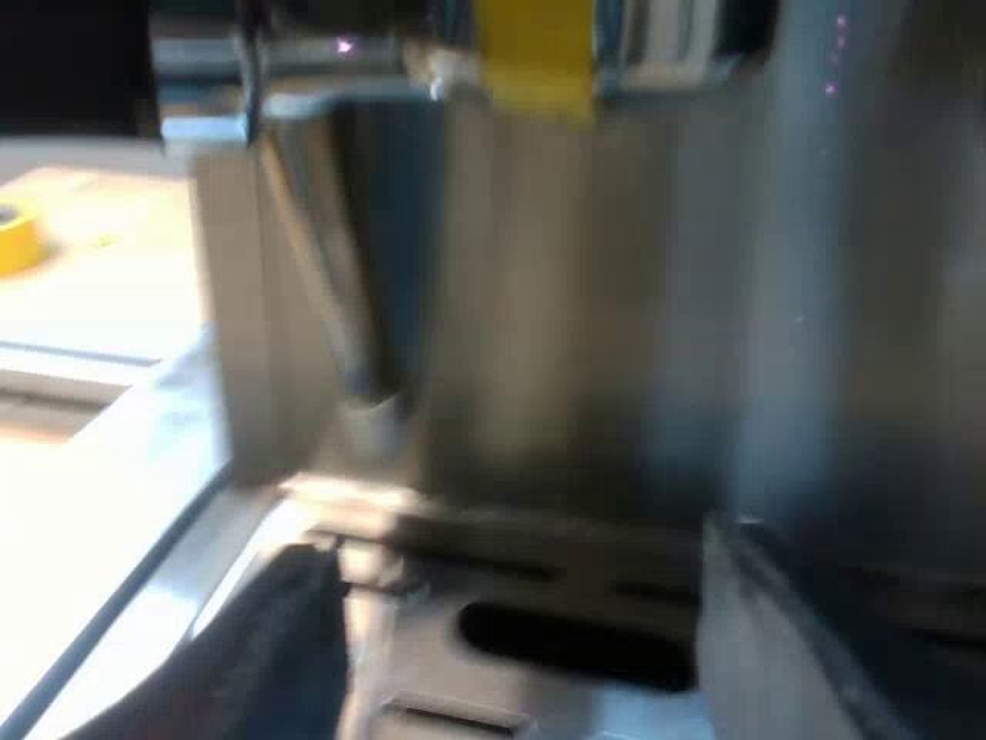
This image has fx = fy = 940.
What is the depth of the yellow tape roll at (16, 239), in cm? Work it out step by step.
True size ≈ 3.0 cm
Edges: (23, 213), (23, 270)
Apparent size = 270 - 213 = 57 px
Depth = focal length * true size / apparent size = 940 * 3.0 / 57 = 49.5 cm
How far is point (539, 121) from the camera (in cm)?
20.6
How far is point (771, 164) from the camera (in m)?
0.199
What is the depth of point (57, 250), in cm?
52.4
